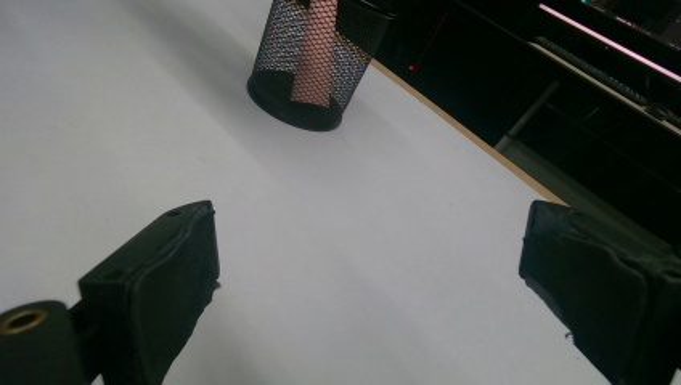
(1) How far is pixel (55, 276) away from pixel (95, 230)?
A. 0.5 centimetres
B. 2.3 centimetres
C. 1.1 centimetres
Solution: B
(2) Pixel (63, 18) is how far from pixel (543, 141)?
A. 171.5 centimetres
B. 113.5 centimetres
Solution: A
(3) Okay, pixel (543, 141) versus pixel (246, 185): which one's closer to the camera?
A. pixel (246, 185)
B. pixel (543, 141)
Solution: A
